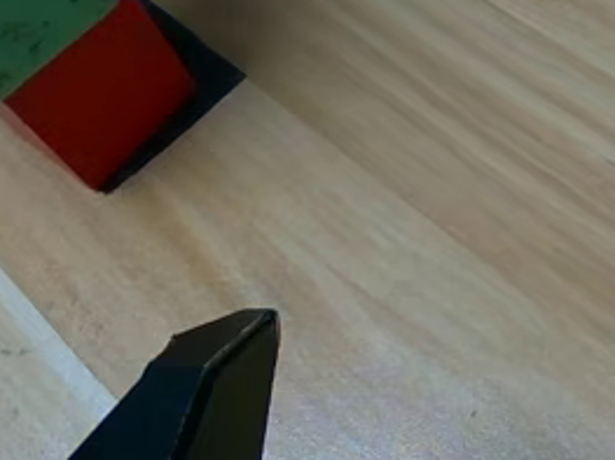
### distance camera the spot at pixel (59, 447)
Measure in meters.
0.224m.

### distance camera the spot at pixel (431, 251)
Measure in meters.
0.217m.

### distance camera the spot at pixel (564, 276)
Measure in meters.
0.202m.

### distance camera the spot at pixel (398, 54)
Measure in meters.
0.252m.

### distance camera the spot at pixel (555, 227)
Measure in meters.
0.209m.

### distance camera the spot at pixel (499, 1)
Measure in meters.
0.250m.

